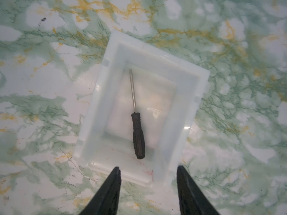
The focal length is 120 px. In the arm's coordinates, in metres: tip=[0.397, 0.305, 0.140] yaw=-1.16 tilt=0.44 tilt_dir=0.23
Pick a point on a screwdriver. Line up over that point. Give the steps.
Screwdriver: at (137, 130)
Going straight down, the gripper lands at: (139, 134)
Error right in the picture ≈ -0.003 m
Error up in the picture ≈ 0.007 m
Picture right, in the arm's axes = (cos(yaw), sin(yaw)) = (cos(-1.16), sin(-1.16)) = (0.399, -0.917)
Picture up, in the arm's axes = (-sin(yaw), cos(yaw)) = (0.917, 0.399)
Move = error right · picture right + error up · picture up = -0.003 · (0.399, -0.917) + 0.007 · (0.917, 0.399) = (0.005, 0.006) m
Target = tip + move = (0.397, 0.305) + (0.005, 0.006) = (0.402, 0.311) m
Length of the move = √(0.005² + 0.006²) = 0.008 m
Lined up before moving (within 0.02 m)? 0.008 < 0.02, so yes
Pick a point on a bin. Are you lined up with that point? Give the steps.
Bin: at (91, 115)
Going straight down, the gripper lands at: (139, 134)
Error right in the picture ≈ -0.053 m
Error up in the picture ≈ 0.038 m
Picture right, in the arm's axes = (cos(yaw), sin(yaw)) = (cos(-1.16), sin(-1.16)) = (0.399, -0.917)
Picture up, in the arm's axes = (-sin(yaw), cos(yaw)) = (0.917, 0.399)
Move = error right · picture right + error up · picture up = -0.053 · (0.399, -0.917) + 0.038 · (0.917, 0.399) = (0.014, 0.064) m
Target = tip + move = (0.397, 0.305) + (0.014, 0.064) = (0.411, 0.369) m
Length of the move = √(0.014² + 0.064²) = 0.066 m
Lined up (within 0.02 m)? 0.066 ≥ 0.02, so no
